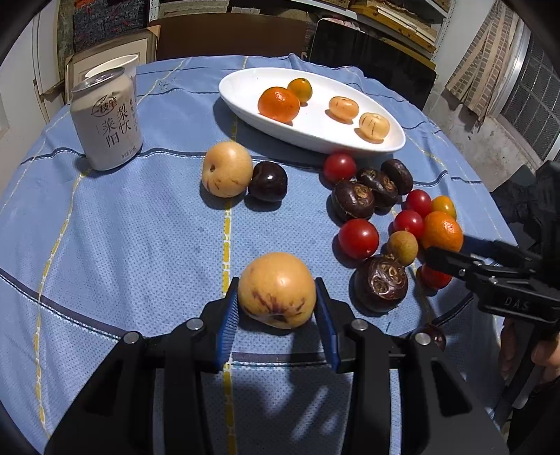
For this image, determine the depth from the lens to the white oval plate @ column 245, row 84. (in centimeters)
26.7 cm
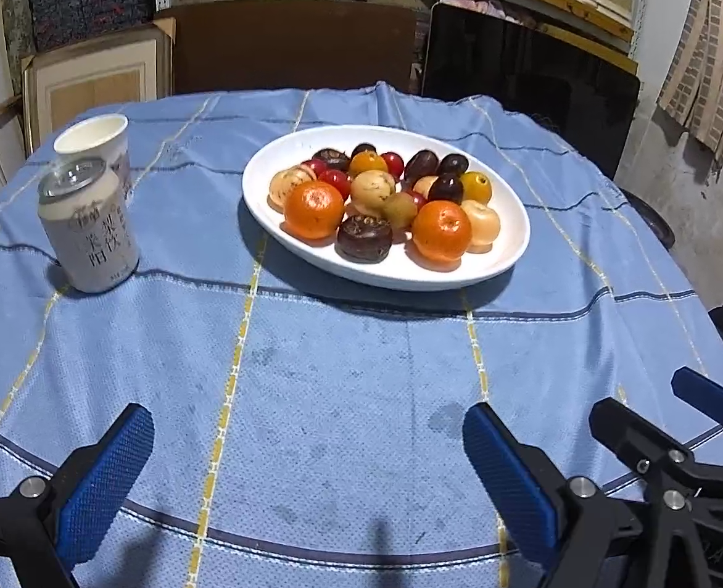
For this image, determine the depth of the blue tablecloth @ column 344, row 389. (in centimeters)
21.8 cm
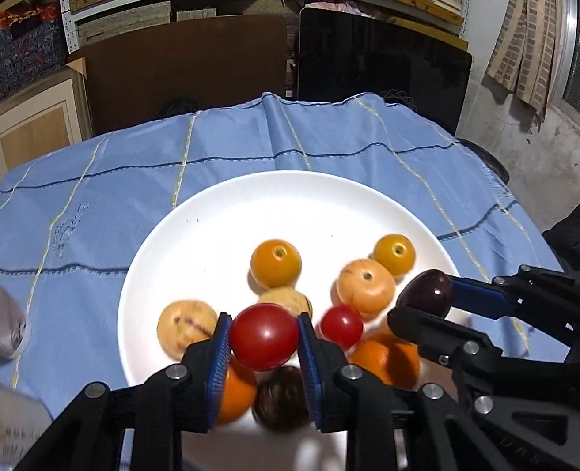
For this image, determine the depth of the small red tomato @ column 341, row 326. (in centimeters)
15.9 cm
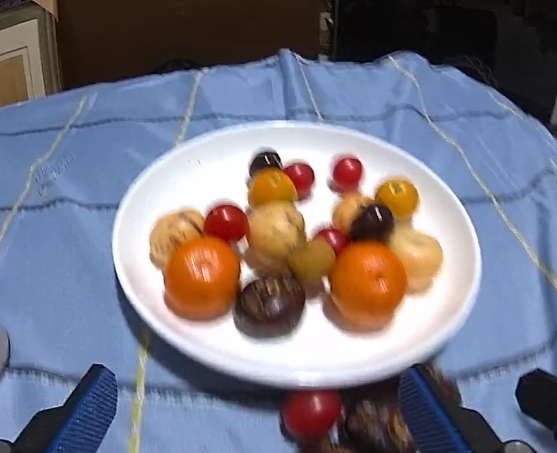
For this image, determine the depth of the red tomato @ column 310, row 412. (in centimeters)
18.0 cm
